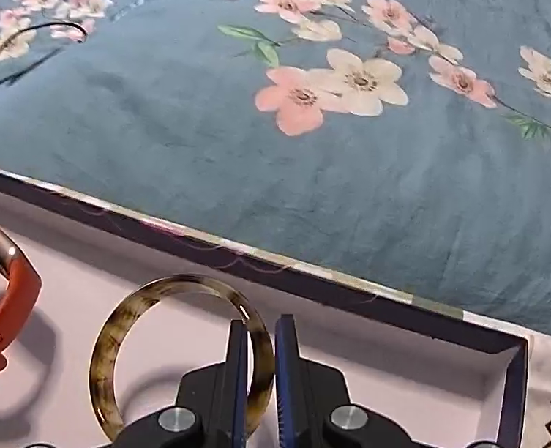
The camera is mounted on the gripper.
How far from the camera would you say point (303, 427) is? 7.4 cm
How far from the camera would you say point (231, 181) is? 34.9 cm
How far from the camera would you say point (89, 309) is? 17.8 cm
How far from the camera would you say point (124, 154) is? 36.8 cm
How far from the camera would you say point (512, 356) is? 13.9 cm
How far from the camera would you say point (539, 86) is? 49.6 cm
